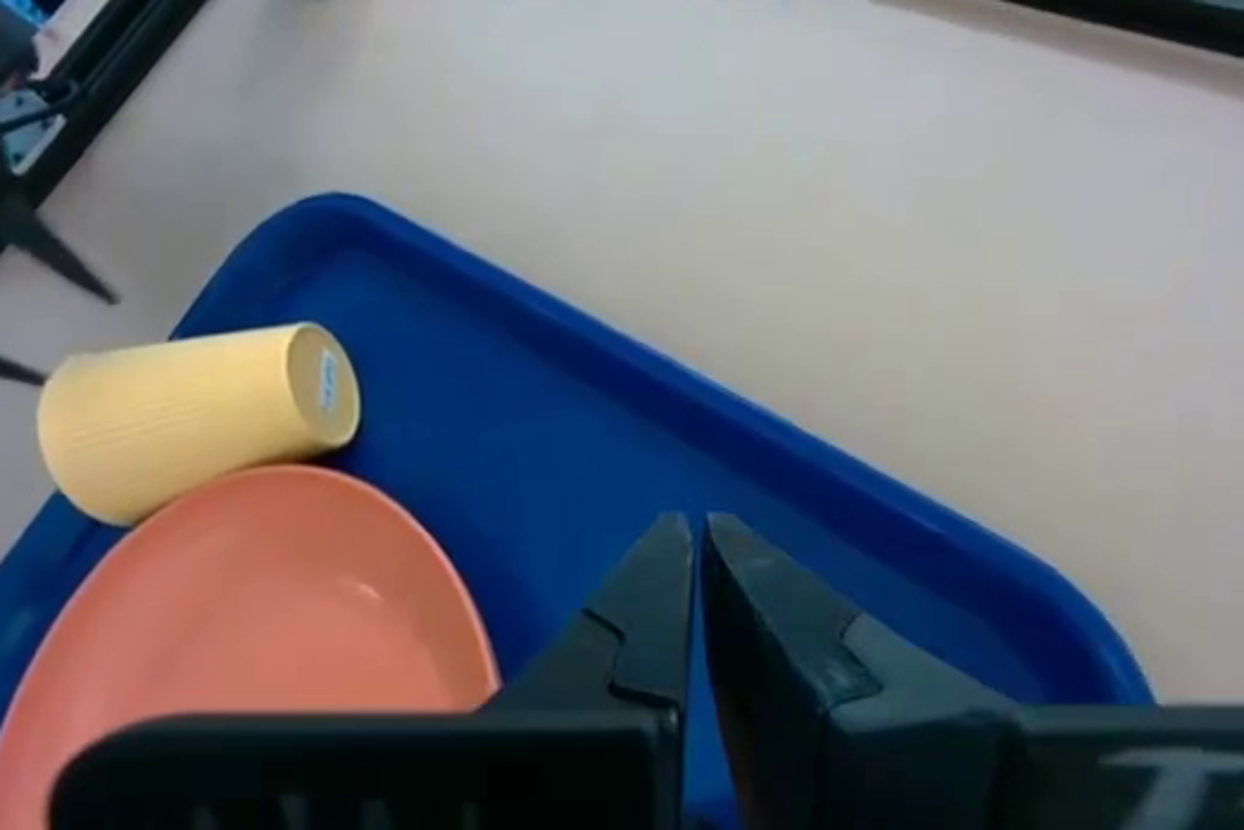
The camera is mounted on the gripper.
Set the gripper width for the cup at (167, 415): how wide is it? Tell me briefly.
Maybe 5.7 cm.
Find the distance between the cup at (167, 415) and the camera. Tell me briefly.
Roughly 31.1 cm from the viewpoint.
